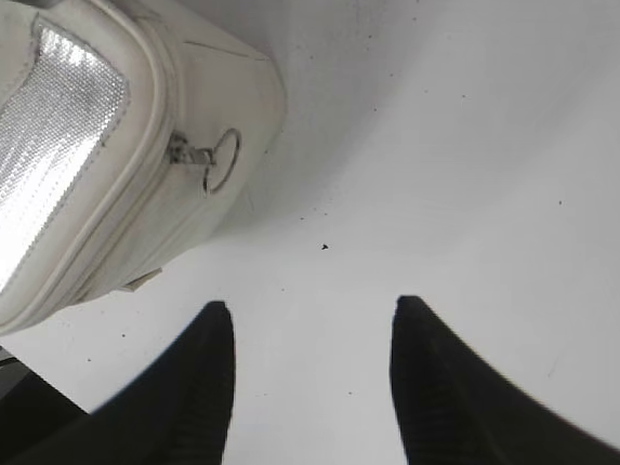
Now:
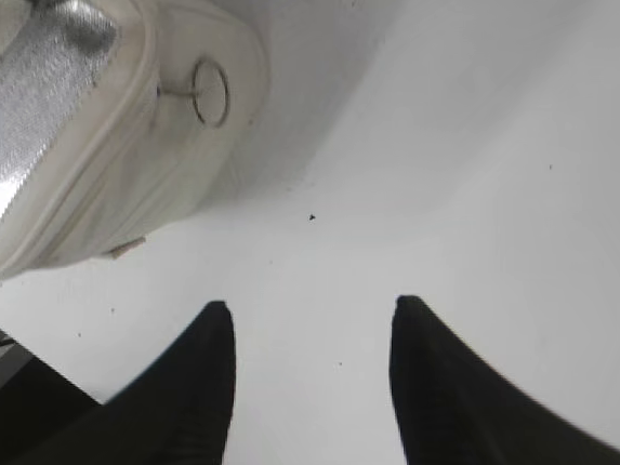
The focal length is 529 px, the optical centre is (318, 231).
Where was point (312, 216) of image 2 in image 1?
[325, 246]
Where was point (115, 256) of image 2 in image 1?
[133, 288]
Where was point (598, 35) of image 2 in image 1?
[609, 80]
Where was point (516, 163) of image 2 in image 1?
[528, 202]
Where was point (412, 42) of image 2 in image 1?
[428, 82]
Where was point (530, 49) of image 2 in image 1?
[543, 92]
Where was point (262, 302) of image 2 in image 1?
[274, 331]
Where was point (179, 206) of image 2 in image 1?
[195, 237]
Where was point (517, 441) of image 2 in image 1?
on the gripper
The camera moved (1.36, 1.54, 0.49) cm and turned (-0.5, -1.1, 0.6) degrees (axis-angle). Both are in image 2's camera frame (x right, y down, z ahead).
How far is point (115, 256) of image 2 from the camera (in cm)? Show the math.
Same point in image 1: (133, 288)
Lens distortion: small
Corrected for the turn = (133, 288) rotated by (0.5, 1.1, -0.6) degrees = (145, 285)
Parallax in x = 145 - 115 = 30 px
Pixels from centre = 145 - 318 = -173 px
Depth = (focal length × move right - pixels from centre × move ahead) / parallax = (529 × 1.36 - (-173) × 0.49) / 30 = (719.44 - (-84.77)) / 30 = 804.21 / 30 = 26.8 cm
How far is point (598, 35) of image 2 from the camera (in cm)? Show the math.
Same point in image 1: (609, 80)
Lens distortion: small
Corrected for the turn = (609, 80) rotated by (0.5, 1.1, -0.6) degrees = (621, 70)
Parallax in y = 70 - 35 = 35 px
Pixels from centre = 70 - 231 = -161 px
Depth = (focal length × move down - pixels from centre × move ahead) / parallax = (529 × 1.54 - (-161) × 0.49) / 35 = (814.66 - (-78.89)) / 35 = 893.55 / 35 = 25.5 cm
